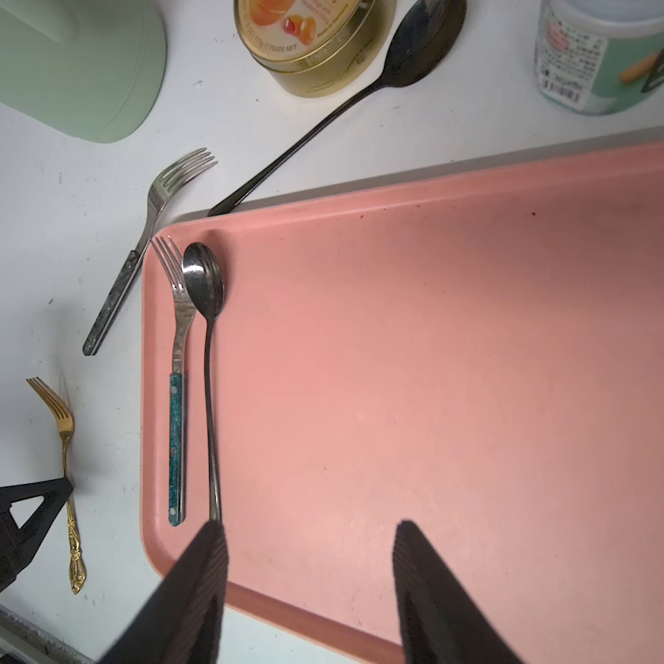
How far must the end effector move forward until its tips are level with the pink tray @ column 524, row 373? Reply in plain English.
=> The axial distance from the jaws to the pink tray @ column 524, row 373 is 10.8 cm.
How far are you from the teal-handled fork @ column 177, row 413? Measure from the fingertips. Reply in plain English.
=> Distance from the claw tips to the teal-handled fork @ column 177, row 413 is estimated at 23.0 cm.
What's the along-axis gap between the gripper tips and the spoon @ column 203, row 281? Reply in plain English.
=> Along where the gripper points, the separation between its tips and the spoon @ column 203, row 281 is 20.5 cm.
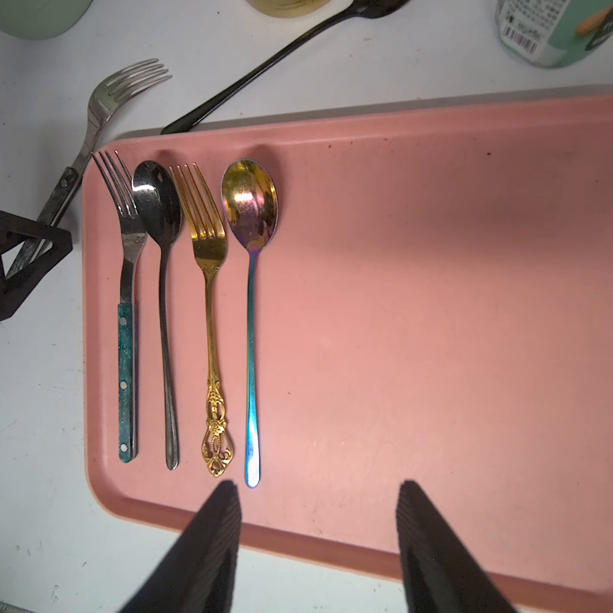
How far must the end effector move forward until its tips are level with the green can @ column 568, row 31? Reply in plain English.
=> The axial distance from the jaws to the green can @ column 568, row 31 is 14.2 cm.
How far are you from the iridescent spoon @ column 251, row 318? Measure from the fingertips. Reply in plain English.
=> Distance from the claw tips to the iridescent spoon @ column 251, row 318 is estimated at 16.0 cm.
What's the along-axis gap between the gripper tips and the dark spoon @ column 165, row 296? Reply in plain English.
=> Along where the gripper points, the separation between its tips and the dark spoon @ column 165, row 296 is 17.0 cm.
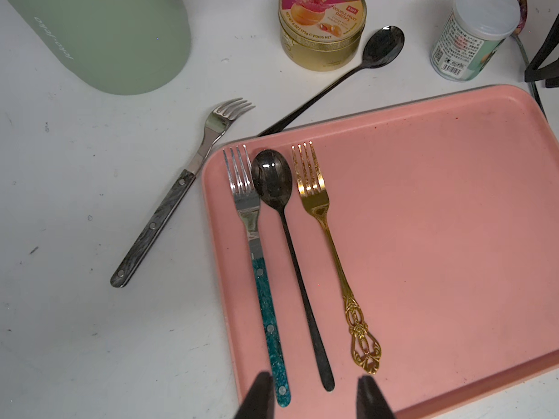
How far must the end effector move forward until its tips are level with the gold fork @ column 314, row 197? Reply in plain English.
=> The axial distance from the jaws to the gold fork @ column 314, row 197 is 21.5 cm.
How far are you from the long black spoon? Measure from the fingertips. Reply in plain English.
=> Distance from the claw tips to the long black spoon is estimated at 35.2 cm.
What's the along-axis gap between the gripper tips and the teal-handled fork @ column 247, row 210? Reply in plain English.
=> Along where the gripper points, the separation between its tips and the teal-handled fork @ column 247, row 210 is 19.8 cm.
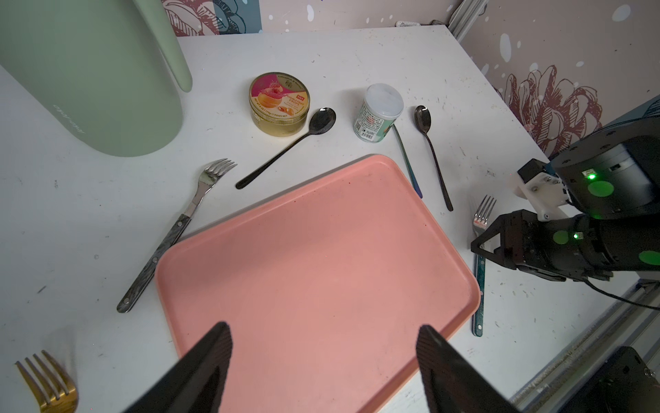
How far must the end effector move forward until its tips are level with the dark-handled fork @ column 178, row 222? Reply in plain English.
=> The axial distance from the jaws to the dark-handled fork @ column 178, row 222 is 18.7 cm.
How far are you from the black spoon @ column 430, row 150? Measure from the fingertips. Reply in plain English.
=> Distance from the claw tips to the black spoon @ column 430, row 150 is estimated at 43.9 cm.
